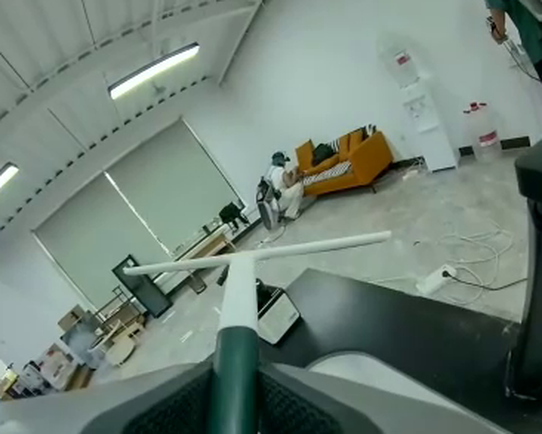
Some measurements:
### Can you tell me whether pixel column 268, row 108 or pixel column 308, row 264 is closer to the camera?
pixel column 308, row 264

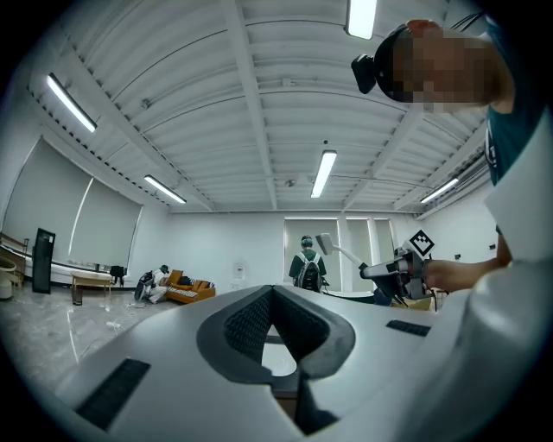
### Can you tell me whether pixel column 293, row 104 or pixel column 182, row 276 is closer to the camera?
pixel column 293, row 104

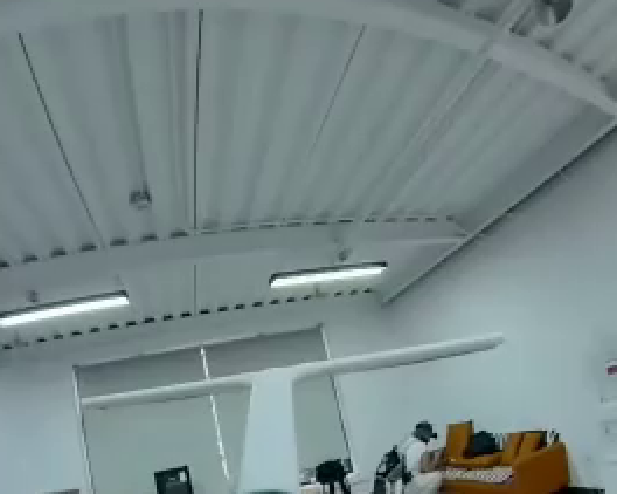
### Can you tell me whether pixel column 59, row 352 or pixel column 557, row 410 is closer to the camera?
pixel column 557, row 410

